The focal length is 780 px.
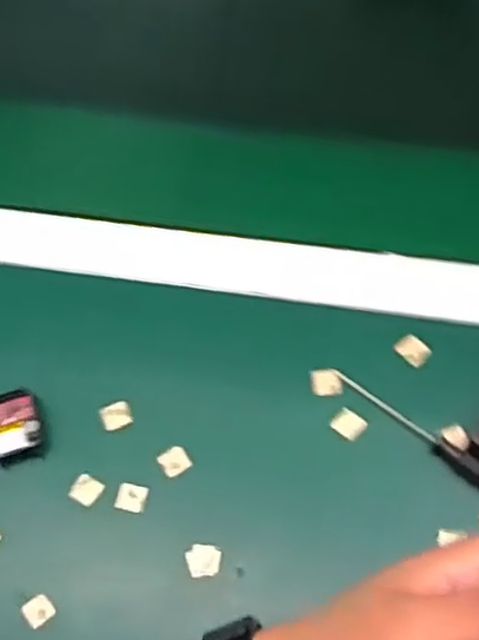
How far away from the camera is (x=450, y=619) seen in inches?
11.59

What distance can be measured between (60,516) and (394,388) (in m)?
0.219

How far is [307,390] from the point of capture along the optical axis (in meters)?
0.482

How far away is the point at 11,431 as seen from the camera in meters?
0.483

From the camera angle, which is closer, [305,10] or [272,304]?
[272,304]

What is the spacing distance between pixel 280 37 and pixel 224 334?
444mm

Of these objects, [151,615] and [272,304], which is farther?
[272,304]

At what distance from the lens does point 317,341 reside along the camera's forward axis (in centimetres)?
49.9

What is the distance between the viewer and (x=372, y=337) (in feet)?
1.628

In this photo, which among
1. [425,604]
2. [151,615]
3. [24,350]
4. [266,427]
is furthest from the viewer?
[24,350]

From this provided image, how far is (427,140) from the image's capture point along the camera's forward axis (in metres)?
0.848

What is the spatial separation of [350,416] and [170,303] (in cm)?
15.1

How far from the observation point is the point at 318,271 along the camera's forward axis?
526 mm

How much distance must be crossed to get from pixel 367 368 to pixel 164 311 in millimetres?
145

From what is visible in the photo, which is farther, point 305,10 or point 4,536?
point 305,10

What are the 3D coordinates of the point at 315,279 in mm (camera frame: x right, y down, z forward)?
(51, -26, 523)

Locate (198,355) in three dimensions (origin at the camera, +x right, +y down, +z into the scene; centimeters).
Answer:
(-2.7, 2.3, 51.0)

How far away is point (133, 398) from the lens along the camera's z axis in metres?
0.497

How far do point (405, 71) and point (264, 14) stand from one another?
157 mm

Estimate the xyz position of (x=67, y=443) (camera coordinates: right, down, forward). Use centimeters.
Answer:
(-10.7, 7.7, 48.5)

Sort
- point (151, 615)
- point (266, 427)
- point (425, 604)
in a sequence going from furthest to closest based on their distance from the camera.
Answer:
point (266, 427), point (151, 615), point (425, 604)

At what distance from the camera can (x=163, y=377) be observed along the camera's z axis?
504 millimetres

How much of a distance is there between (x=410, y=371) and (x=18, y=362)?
25.5 cm
